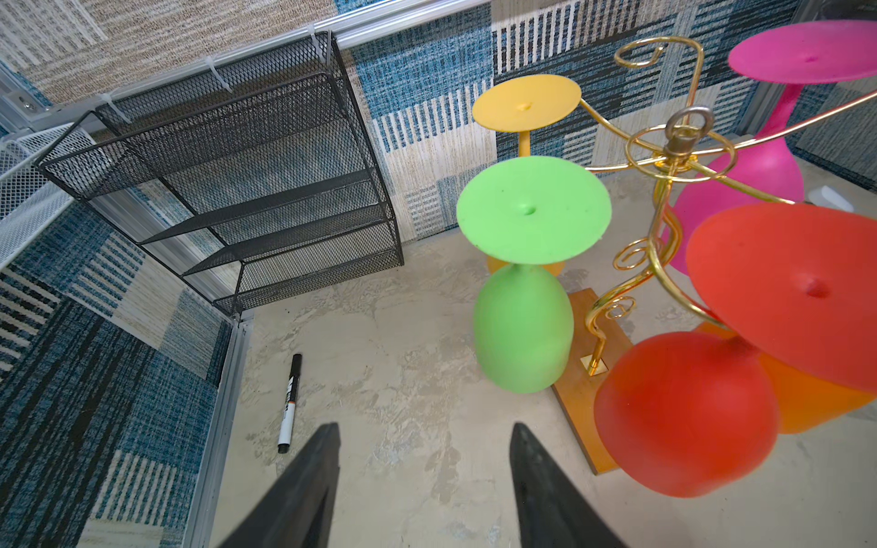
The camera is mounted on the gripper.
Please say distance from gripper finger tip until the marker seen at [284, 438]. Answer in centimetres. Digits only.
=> 44.9
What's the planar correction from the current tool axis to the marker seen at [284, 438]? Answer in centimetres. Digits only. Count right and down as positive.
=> -19.6, 32.7
